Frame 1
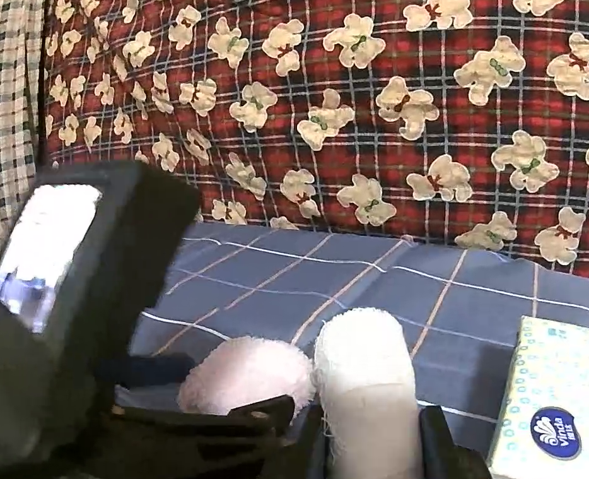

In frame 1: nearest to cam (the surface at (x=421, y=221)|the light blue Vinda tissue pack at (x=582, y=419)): The light blue Vinda tissue pack at (x=582, y=419).
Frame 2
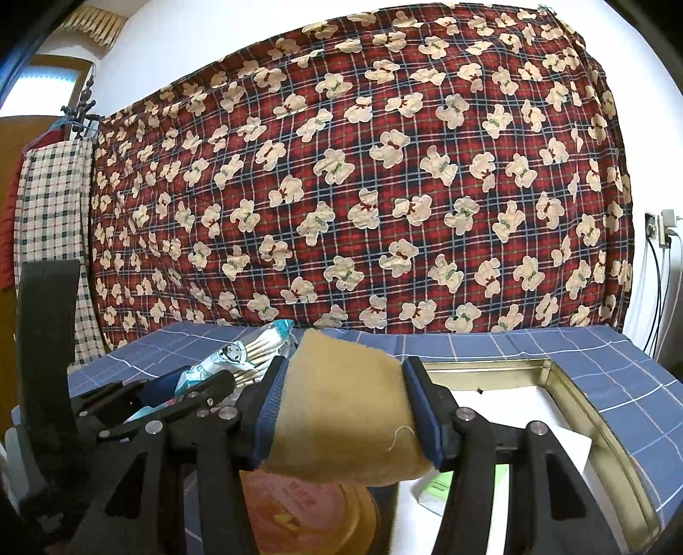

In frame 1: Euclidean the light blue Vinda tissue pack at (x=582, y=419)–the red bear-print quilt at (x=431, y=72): 37 cm.
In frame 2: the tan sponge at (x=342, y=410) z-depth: 8 cm.
